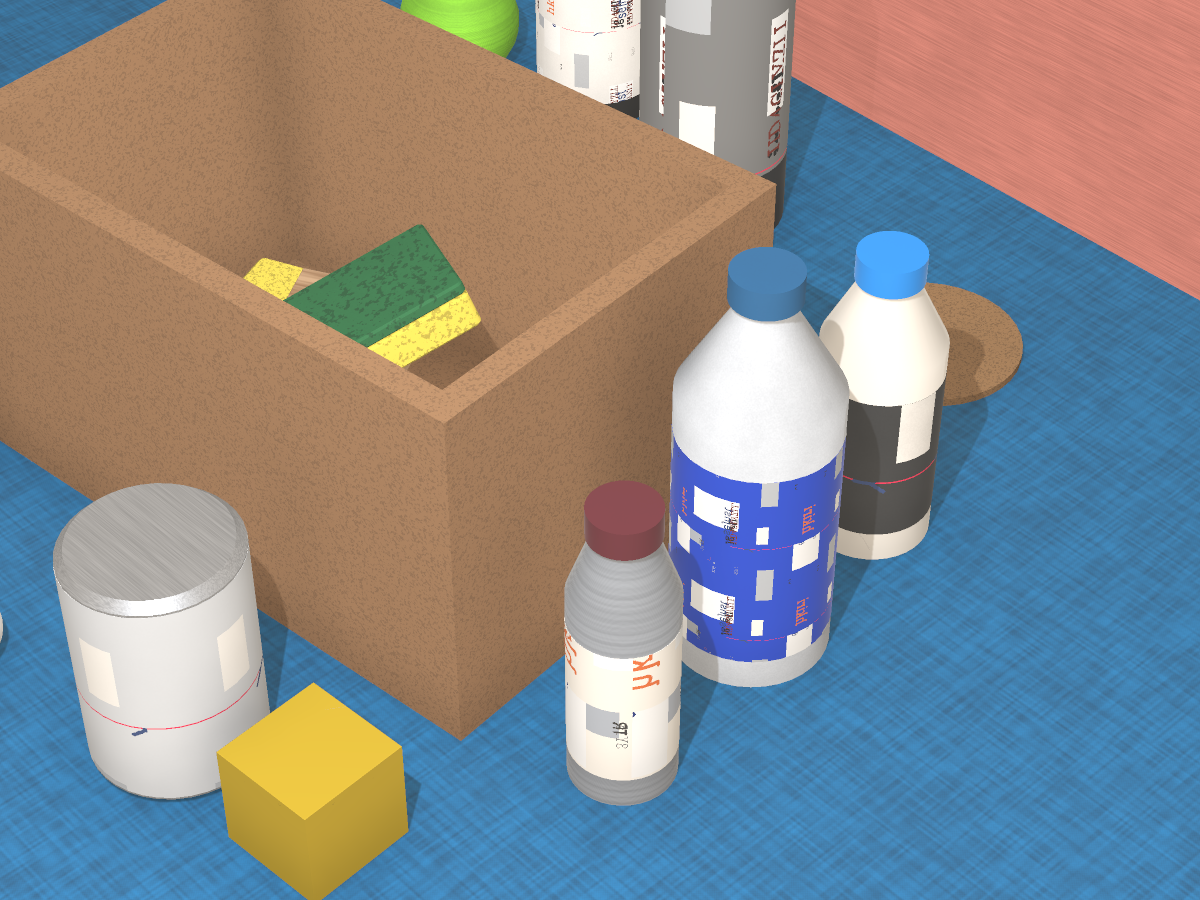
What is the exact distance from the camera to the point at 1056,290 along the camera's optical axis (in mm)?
1250

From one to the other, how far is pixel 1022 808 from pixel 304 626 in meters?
0.309

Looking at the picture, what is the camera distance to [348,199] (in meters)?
1.207

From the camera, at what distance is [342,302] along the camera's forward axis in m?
1.084

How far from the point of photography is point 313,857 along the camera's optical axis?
3.078 ft

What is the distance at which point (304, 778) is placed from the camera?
0.937 metres

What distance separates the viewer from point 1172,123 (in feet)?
4.640

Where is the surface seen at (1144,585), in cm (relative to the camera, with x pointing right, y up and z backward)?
(23.8, -5.9, -108.8)

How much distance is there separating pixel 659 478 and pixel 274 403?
0.568ft

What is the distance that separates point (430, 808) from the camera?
0.991 m

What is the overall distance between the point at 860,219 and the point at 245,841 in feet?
1.657

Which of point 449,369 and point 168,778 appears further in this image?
point 449,369

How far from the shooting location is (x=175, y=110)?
1149mm

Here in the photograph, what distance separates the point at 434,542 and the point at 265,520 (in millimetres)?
109

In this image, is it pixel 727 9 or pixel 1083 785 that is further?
pixel 727 9

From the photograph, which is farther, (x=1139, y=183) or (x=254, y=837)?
(x=1139, y=183)

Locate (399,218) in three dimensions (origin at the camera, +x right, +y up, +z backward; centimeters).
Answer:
(-9.6, 11.0, -118.7)

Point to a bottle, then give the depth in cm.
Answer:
[623,649], 93.5 cm
